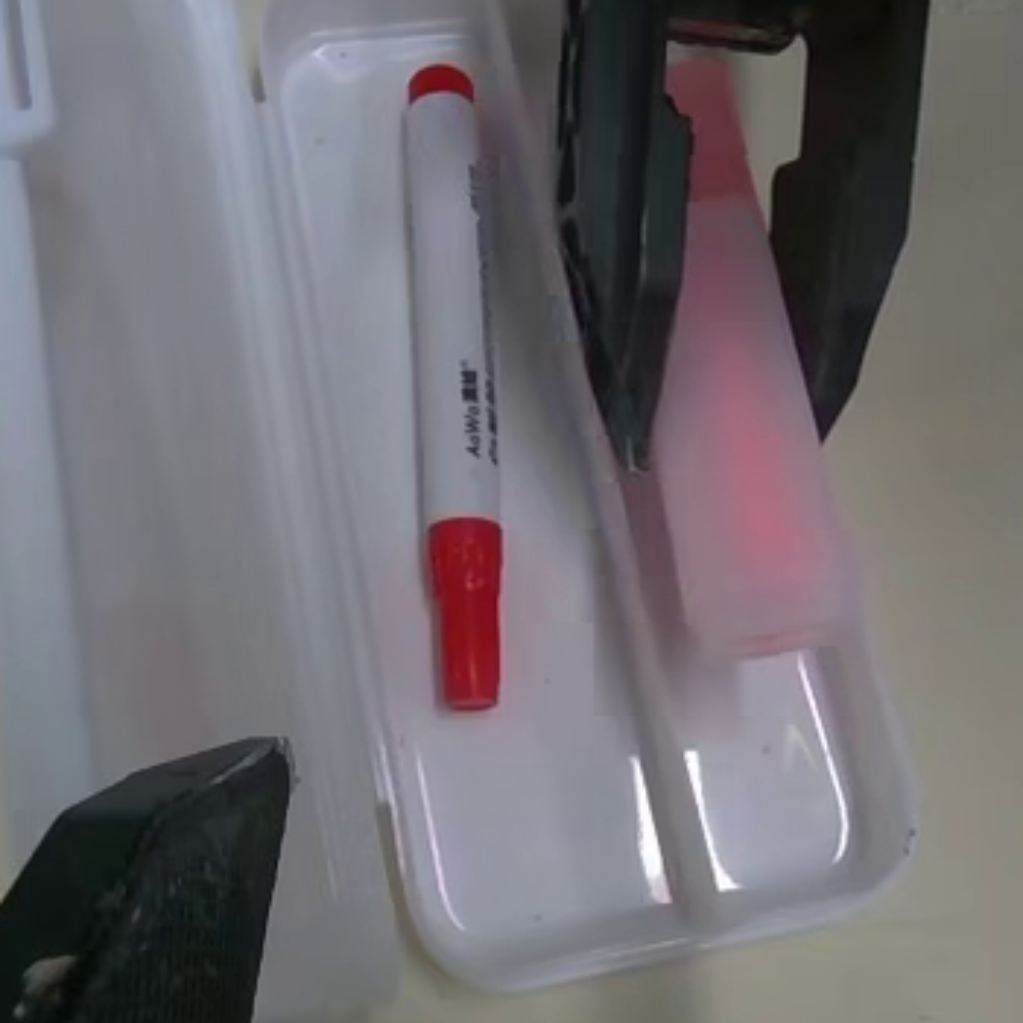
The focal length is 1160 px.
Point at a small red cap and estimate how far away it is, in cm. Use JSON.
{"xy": [466, 545], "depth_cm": 19.5}
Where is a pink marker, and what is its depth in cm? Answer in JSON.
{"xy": [460, 463], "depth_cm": 20.0}
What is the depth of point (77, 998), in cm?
6.3
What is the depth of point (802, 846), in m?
0.20
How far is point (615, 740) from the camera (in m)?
0.20
